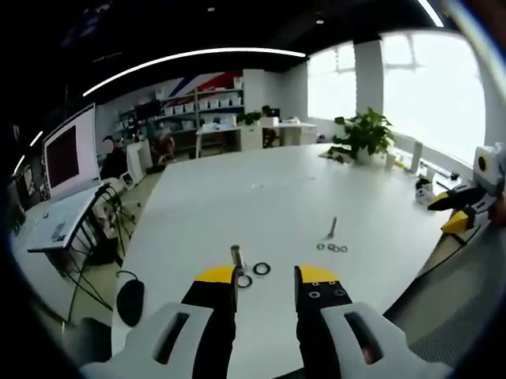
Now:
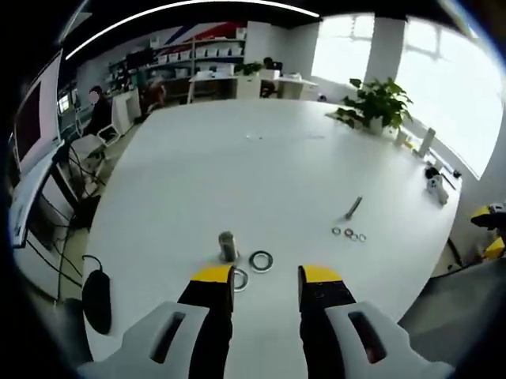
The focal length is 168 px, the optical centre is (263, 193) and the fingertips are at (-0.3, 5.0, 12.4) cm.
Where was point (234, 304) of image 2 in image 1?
[237, 305]
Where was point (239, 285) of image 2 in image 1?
[245, 285]
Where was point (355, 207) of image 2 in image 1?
[333, 225]
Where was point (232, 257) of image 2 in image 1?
[240, 265]
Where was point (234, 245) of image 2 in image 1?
[240, 256]
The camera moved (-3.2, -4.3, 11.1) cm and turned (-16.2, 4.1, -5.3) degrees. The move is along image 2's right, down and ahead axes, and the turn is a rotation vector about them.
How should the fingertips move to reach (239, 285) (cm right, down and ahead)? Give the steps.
In image 1: (245, 285)
Lens distortion: significant, but it mostly cancels in the depth
Without the rotation = (245, 285) rotated by (16.2, -4.1, 5.3) degrees = (229, 229)
Disparity in y = 229 - 285 = -56 px
Pixels from centre = 229 - 193 = 36 px
Depth = (focal length * move down - pixels from centre * move ahead) / disparity = (168 * (-4.3) - 36 * 11.1) / (-56) = (-722.4 - 399.6) / (-56) = -1122 / (-56) = 20.0 cm
Right of the camera: about -3.2 cm
Down from the camera: about 12.5 cm
From the fingertips = (right, down, depth) - fingertips = (-3.2, 12.5, 20.0) - (-0.3, 5.0, 12.4) = (-2.9, 7.5, 7.6) cm
Between the fingers? no
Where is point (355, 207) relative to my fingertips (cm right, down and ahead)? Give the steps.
In image 1: (333, 225)
Lens distortion: too large to triangulate
Depth: about 28.1 cm
Right of the camera: about 17.2 cm
Down from the camera: about 2.7 cm
From the fingertips = (right, down, depth) - fingertips = (17.2, 2.7, 28.1) - (-0.3, 5.0, 12.4) = (17.5, -2.3, 15.7) cm
Between the fingers? no
